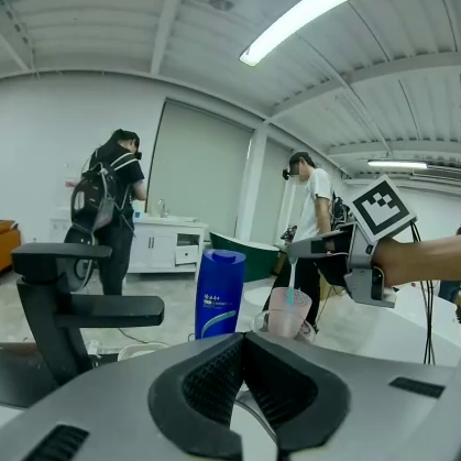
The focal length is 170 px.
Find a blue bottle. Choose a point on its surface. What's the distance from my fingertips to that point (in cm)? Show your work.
Where the fingertips would meet: pixel (254, 327), depth: about 11.0 cm
Blue bottle: pixel (222, 270), depth: about 18.2 cm
Forward = object depth - fingertip depth = 18.2 - 11.0 = 7.2 cm
Right of the fingertips: about -3.0 cm
Down from the fingertips: about -3.3 cm
Total distance = sqrt(forward^2 + right^2 + down^2) = sqrt(7.2^2 + (-3.0)^2 + (-3.3)^2) = 8.5 cm
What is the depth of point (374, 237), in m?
0.165
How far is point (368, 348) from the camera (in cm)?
102.8
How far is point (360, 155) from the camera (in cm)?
299.6
